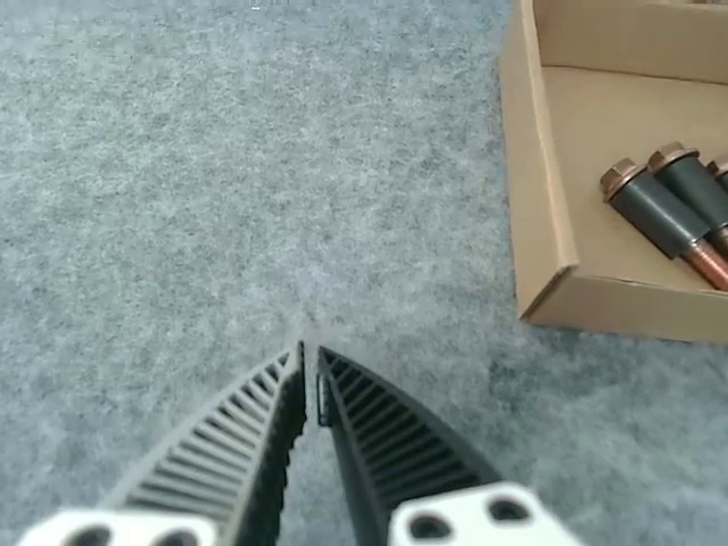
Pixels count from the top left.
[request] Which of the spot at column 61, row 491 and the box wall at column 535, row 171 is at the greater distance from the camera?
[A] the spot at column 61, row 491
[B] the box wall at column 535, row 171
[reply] [B]
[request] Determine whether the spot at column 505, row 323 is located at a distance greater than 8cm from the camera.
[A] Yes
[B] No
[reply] [A]
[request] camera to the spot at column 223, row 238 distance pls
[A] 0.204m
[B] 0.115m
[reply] [A]
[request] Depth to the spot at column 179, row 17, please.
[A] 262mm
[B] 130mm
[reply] [A]
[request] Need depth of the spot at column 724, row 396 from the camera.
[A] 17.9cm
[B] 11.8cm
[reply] [A]
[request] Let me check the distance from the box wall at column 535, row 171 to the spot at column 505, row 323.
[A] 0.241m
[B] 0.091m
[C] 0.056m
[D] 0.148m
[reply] [C]
